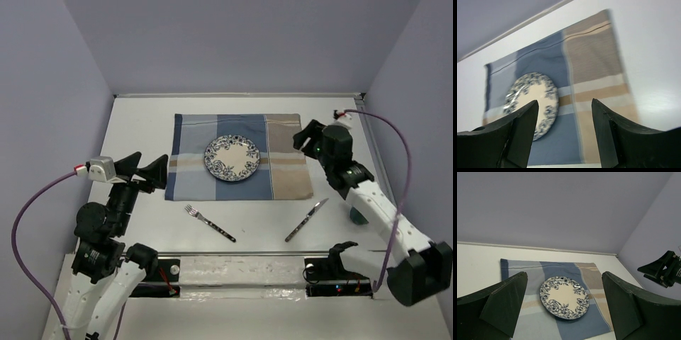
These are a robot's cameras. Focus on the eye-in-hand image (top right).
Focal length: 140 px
1. Along the approach axis only, how far from the fingertips to the cloth at (593,56)?
A: 384 millimeters
B: 227 millimeters
C: 134 millimeters
D: 652 millimeters
B
2. Current distance from fingertips to the plate at (527,94)?
A: 333 millimeters
B: 107 millimeters
C: 587 millimeters
D: 188 millimeters
A
3. What is the lateral distance, with direction, from the gripper tips to the cloth at (593,56)?
A: right 73 millimeters
B: left 73 millimeters
A
